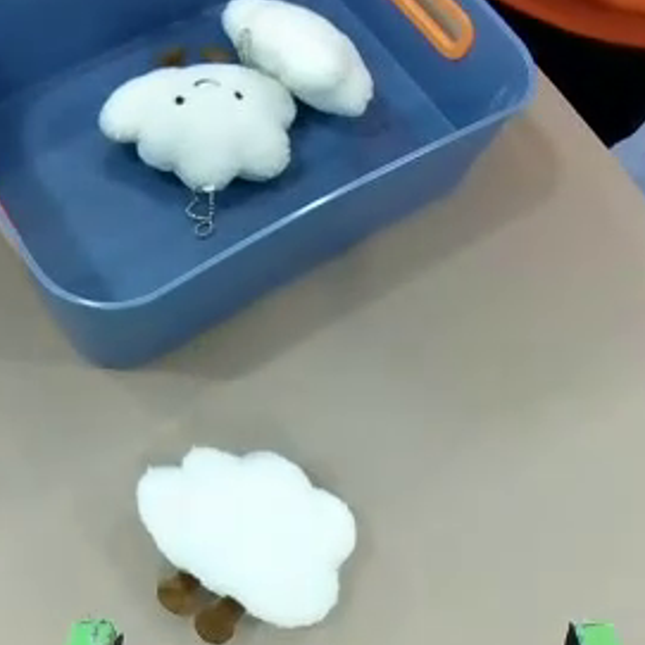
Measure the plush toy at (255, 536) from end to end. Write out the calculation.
Physical size ≈ 8.7 cm
Endpoints: (165, 554), (352, 517)
Apparent size = sqrt((352 - 165)^2 + (554 - 517)^2) = 191 px
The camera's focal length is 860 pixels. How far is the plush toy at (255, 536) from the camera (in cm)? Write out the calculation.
Depth = focal length * physical size / apparent size = 860 * 8.7 / 191 = 39.2 cm
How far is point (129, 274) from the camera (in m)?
0.44
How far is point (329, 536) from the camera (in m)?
0.39
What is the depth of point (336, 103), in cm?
44.7
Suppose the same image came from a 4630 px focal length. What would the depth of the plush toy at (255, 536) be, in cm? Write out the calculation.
Depth = focal length * physical size / apparent size = 4630 * 8.7 / 191 = 210.9 cm
